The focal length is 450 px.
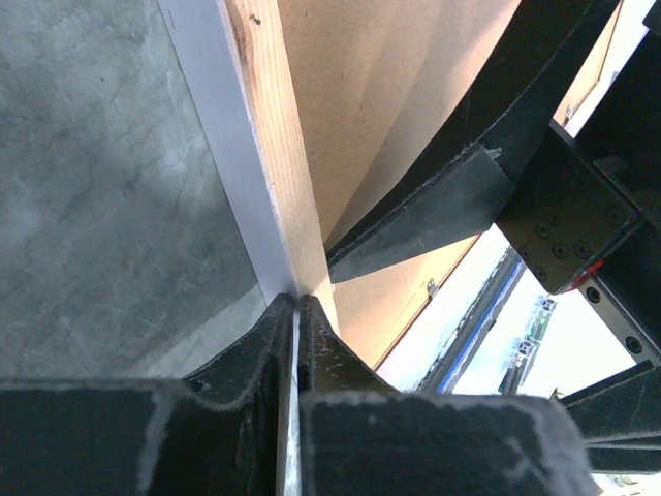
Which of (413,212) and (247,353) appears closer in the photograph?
(247,353)

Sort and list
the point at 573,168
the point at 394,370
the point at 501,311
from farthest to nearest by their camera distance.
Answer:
the point at 501,311
the point at 394,370
the point at 573,168

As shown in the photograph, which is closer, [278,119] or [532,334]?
[278,119]

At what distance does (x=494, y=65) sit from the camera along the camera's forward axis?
0.134m

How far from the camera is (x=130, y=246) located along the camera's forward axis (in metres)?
0.110

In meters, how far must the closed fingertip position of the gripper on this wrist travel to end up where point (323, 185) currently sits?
0.041

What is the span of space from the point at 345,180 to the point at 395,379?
210mm

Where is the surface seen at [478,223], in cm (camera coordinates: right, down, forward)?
(5.8, -0.9, 17.5)

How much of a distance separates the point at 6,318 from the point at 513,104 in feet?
0.453

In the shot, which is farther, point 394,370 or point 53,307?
point 394,370

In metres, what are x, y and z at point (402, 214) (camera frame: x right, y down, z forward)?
(0.024, -0.011, 0.149)

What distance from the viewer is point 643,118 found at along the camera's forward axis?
13.3 centimetres

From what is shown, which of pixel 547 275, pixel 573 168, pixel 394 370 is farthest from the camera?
pixel 394 370

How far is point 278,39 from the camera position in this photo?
0.094m

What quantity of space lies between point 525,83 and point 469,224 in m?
0.061

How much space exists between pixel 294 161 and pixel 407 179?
0.157 feet

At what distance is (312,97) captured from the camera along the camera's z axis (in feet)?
0.421

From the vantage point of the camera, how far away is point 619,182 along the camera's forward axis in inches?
5.33

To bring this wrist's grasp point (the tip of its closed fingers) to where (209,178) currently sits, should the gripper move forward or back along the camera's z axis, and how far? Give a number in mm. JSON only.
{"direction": "back", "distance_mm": 27}

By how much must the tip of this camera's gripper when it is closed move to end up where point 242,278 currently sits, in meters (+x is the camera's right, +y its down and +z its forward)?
(-0.019, -0.008, 0.000)

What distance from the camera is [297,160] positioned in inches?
4.50

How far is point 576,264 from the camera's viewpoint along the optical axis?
6.04 inches

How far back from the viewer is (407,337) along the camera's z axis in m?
0.301

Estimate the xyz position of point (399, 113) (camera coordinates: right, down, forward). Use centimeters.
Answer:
(2.6, -5.2, 17.2)

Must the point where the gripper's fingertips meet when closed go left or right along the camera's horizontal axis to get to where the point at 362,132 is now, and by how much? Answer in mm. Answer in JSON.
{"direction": "right", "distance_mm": 22}

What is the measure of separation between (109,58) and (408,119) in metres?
0.120

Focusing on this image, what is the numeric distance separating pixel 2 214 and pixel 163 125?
39mm
